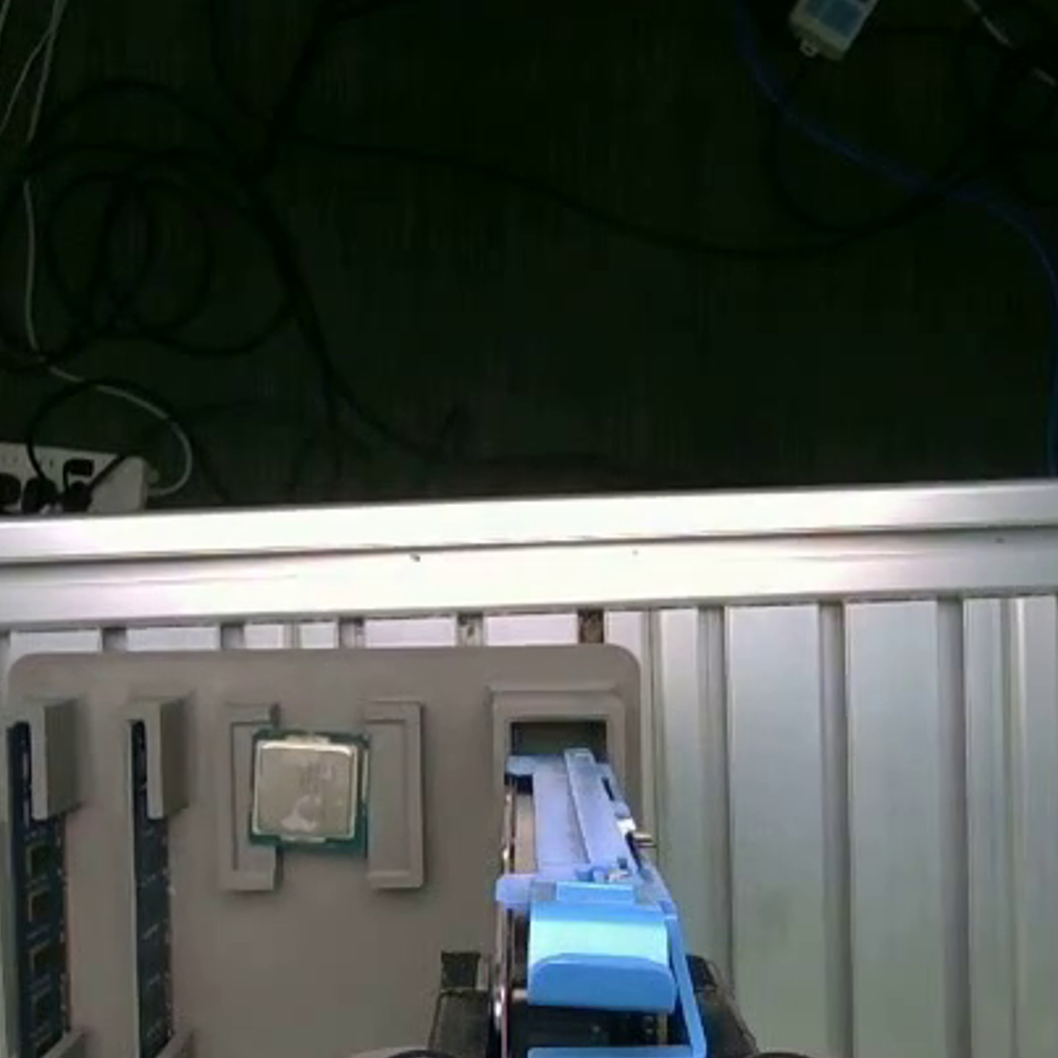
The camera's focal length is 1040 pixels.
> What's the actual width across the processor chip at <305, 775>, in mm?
Probably around 35 mm.
